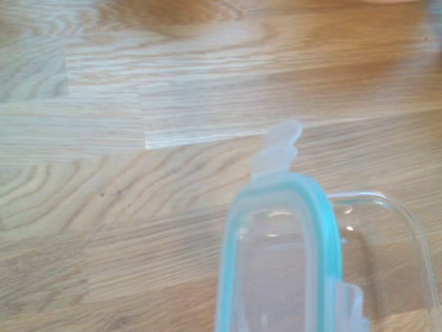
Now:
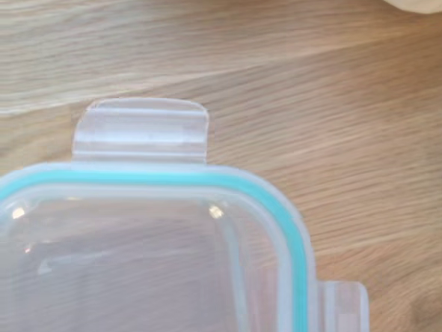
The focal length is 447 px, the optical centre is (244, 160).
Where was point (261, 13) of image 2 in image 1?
[390, 82]
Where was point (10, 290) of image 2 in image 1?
[252, 248]
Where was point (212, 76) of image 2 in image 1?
[362, 119]
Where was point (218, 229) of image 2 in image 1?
[373, 216]
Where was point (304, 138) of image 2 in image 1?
[420, 162]
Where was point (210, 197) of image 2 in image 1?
[368, 195]
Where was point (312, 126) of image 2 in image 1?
[424, 154]
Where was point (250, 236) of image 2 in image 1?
[392, 221]
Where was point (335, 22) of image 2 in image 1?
[434, 91]
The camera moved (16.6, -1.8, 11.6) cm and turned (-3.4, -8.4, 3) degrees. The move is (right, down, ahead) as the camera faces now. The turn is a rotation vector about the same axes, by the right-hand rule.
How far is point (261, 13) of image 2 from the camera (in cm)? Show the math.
Same point in image 1: (390, 82)
Lens distortion: small
Corrected for the turn = (390, 82) rotated by (3.4, 8.4, -3) degrees = (464, 39)
Shift in x = 464 − 261 = 203 px
Pixels from centre = 464 − 244 = 220 px
Depth = (focal length × move right − pixels from centre × move ahead) ÷ shift = (447 × 16.6 − 220 × 11.6) ÷ 203 = (7420.2 − 2552) ÷ 203 = 4868.2 ÷ 203 = 24.0 cm
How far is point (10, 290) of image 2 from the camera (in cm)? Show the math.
Same point in image 1: (252, 248)
Lens distortion: small
Corrected for the turn = (252, 248) rotated by (3.4, 8.4, -3) degrees = (322, 219)
Shift in x = 322 − 10 = 312 px
Pixels from centre = 322 − 244 = 78 px
Depth = (focal length × move right − pixels from centre × move ahead) ÷ shift = (447 × 16.6 − 78 × 11.6) ÷ 312 = (7420.2 − 904.8) ÷ 312 = 6515.4 ÷ 312 = 20.9 cm
